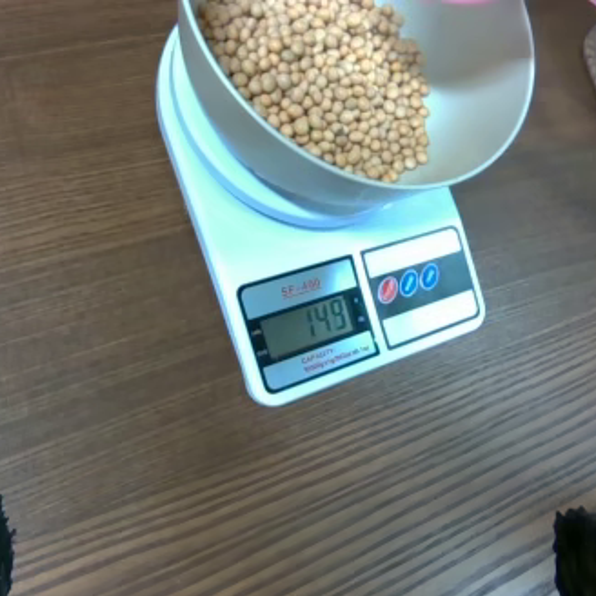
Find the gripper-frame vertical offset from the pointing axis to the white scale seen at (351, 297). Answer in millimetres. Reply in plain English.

Shift 50 millimeters down.

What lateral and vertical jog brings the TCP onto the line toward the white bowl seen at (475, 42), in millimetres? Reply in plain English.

You'd go 90 millimeters right and 72 millimeters up.

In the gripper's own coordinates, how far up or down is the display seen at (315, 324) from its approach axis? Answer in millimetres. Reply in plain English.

Shift 59 millimeters down.

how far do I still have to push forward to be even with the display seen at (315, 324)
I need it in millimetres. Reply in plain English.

It's 202 millimeters.

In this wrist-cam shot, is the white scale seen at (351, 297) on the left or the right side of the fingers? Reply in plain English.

Right, judging by the image.

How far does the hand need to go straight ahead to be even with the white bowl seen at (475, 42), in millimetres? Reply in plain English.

261 millimeters ahead.

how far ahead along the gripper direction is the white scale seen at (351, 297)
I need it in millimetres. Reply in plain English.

216 millimeters or so.

